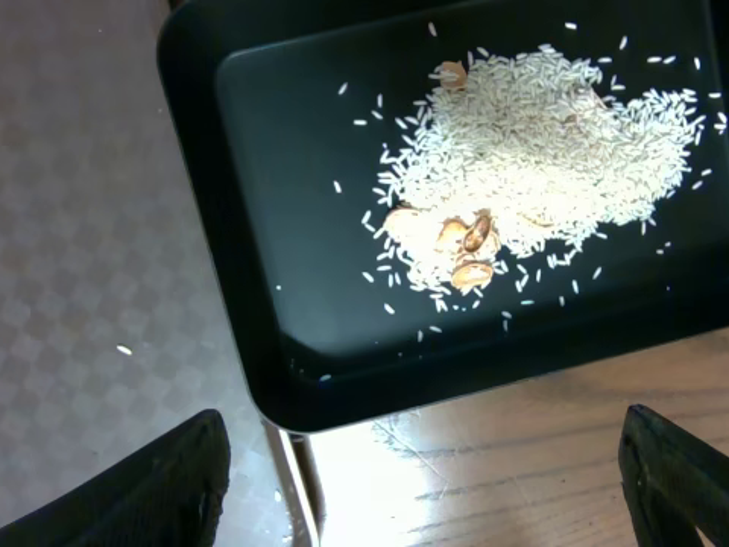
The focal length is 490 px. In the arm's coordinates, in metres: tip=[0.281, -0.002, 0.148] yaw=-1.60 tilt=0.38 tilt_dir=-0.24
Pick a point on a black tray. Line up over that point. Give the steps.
Black tray: pixel (258, 58)
Spot straight below the gripper: (389, 321)
Gap right in the picture: about -0.064 m
Gap up in the picture: about 0.127 m
Picture right, in the arm's axes = (cos(yaw), sin(yaw)) = (cos(-1.60), sin(-1.60)) = (-0.029, -1.000)
Picture up, in the arm's axes = (-sin(yaw), cos(yaw)) = (1.000, -0.029)
Move = gap right * picture right + gap up * picture up = -0.064 * (-0.029, -1.000) + 0.127 * (1.000, -0.029) = (0.129, 0.060) m
New position = tip + move = (0.281, -0.002) + (0.129, 0.060) = (0.410, 0.058) m
Distance to move = sqrt(0.129^2 + 0.060^2) = 0.142 m
Already lined up (within 0.02 m)? 0.142 >= 0.02, so no
